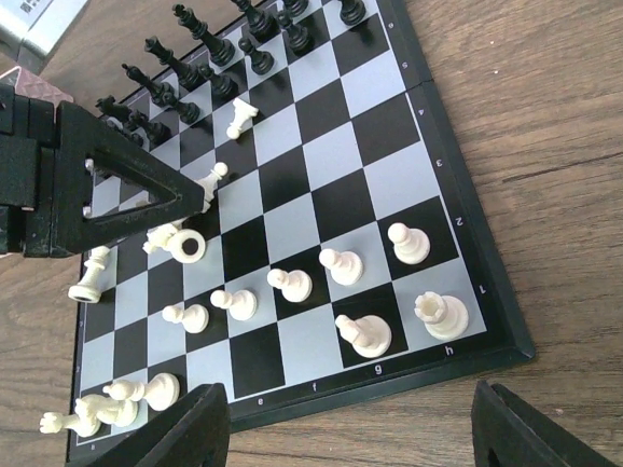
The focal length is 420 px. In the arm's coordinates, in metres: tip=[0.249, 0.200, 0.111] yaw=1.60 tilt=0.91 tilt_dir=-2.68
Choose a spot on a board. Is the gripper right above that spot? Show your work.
Board: pixel (348, 151)
Where the gripper would land: (460, 413)
Offset right in the image ≈ -0.041 m
Offset up in the image ≈ 0.129 m
Image right, in the arm's axes = (cos(yaw), sin(yaw)) = (cos(1.60), sin(1.60)) = (-0.029, 1.000)
Image up, in the arm's axes = (-sin(yaw), cos(yaw)) = (-1.000, -0.029)
Move = offset right · image right + offset up · image up = -0.041 · (-0.029, 1.000) + 0.129 · (-1.000, -0.029) = (-0.128, -0.045) m
Target = tip + move = (0.249, 0.200) + (-0.128, -0.045) = (0.121, 0.155) m
Distance to move = √((-0.128)² + (-0.045)²) = 0.136 m
Lined up (within 0.02 m)? 0.136 ≥ 0.02, so no
